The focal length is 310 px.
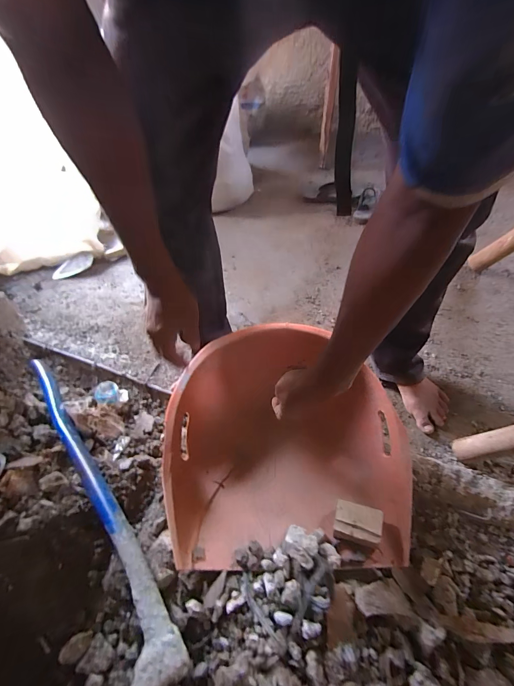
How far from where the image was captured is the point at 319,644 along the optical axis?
418 mm

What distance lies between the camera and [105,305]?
1.007m

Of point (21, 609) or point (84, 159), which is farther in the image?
point (21, 609)

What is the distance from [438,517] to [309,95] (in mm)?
1970

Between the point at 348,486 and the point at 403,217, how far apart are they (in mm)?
477

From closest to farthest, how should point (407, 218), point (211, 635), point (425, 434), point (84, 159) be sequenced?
1. point (407, 218)
2. point (84, 159)
3. point (211, 635)
4. point (425, 434)

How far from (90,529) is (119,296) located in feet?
2.320

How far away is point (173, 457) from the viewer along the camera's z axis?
1.805ft

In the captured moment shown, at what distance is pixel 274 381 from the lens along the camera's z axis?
748mm

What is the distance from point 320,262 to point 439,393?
0.585m

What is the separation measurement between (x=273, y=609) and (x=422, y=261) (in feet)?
1.634

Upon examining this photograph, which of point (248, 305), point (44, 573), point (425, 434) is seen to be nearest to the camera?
point (44, 573)

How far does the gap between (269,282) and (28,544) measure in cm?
83.2

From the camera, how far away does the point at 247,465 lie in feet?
2.055

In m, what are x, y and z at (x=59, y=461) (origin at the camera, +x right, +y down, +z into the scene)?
(-0.378, 0.229, 0.623)

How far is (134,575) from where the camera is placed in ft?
1.472

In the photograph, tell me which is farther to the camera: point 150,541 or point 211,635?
point 150,541

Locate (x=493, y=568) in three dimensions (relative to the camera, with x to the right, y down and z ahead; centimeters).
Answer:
(40.8, 38.9, 51.2)

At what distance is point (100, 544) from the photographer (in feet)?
1.782

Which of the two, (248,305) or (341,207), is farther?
(248,305)

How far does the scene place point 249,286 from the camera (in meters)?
1.013

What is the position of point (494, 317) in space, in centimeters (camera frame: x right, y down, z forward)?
(65.8, -7.1, 83.2)

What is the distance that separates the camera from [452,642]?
46.1 cm
